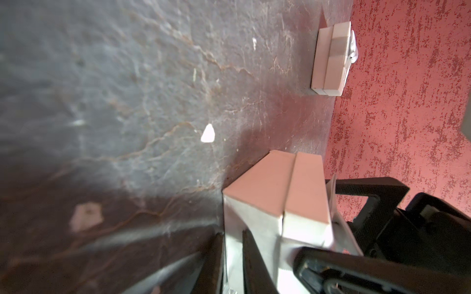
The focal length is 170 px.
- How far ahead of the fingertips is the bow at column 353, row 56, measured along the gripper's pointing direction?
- 0.193 m
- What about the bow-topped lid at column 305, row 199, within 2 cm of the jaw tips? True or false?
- false
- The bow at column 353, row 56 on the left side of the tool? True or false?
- false
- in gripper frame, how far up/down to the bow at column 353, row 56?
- up by 0.088 m
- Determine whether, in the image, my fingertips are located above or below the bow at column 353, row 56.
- below
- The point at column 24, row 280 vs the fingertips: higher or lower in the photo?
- lower
